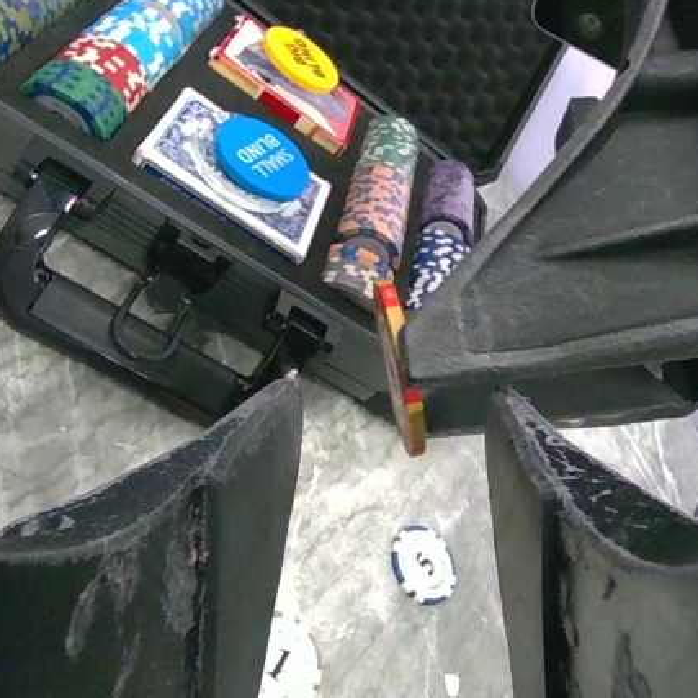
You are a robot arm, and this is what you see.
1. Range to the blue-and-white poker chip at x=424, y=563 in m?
roughly 0.359 metres
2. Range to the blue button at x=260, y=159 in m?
roughly 0.340 metres
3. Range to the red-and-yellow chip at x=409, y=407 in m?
roughly 0.148 metres
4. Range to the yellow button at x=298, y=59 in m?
roughly 0.416 metres
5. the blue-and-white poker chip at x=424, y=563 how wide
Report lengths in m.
roughly 0.041 metres
